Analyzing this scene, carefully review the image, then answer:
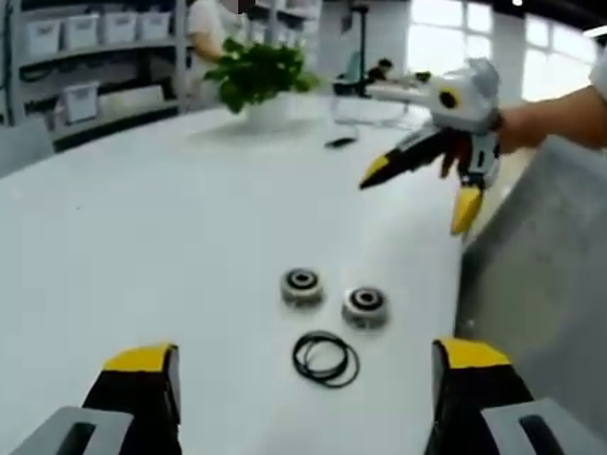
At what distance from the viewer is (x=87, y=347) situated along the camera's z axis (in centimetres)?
20.7

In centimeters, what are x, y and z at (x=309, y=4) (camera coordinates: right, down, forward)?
(10.0, -326.2, 356.0)

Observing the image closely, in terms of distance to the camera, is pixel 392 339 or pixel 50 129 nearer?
pixel 392 339

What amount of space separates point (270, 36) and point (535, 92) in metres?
4.05

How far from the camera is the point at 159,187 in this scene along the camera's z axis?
523 millimetres

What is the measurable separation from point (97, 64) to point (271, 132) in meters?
2.25

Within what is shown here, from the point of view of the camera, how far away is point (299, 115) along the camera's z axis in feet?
3.92

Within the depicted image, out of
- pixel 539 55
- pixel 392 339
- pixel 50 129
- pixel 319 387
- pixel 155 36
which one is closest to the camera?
pixel 319 387

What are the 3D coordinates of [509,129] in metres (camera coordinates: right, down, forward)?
(0.262, -0.119, 0.302)

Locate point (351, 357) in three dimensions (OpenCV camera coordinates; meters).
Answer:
(0.039, 0.107, 0.228)

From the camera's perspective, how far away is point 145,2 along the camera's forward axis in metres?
1.89

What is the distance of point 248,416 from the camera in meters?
0.18

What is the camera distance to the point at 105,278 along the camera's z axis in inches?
11.57

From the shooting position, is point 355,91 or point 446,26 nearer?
point 355,91

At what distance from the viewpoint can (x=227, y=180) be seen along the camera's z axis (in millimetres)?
556

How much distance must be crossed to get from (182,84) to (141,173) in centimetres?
222.9

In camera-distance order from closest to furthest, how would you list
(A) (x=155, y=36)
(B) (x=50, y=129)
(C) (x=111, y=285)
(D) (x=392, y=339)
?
(D) (x=392, y=339) → (C) (x=111, y=285) → (B) (x=50, y=129) → (A) (x=155, y=36)

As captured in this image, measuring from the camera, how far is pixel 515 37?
10.264 ft

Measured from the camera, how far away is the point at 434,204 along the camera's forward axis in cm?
47.4

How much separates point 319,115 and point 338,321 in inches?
42.90

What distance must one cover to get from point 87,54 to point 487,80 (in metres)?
2.46

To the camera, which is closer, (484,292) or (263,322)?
(263,322)

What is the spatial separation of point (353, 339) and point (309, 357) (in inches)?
1.67
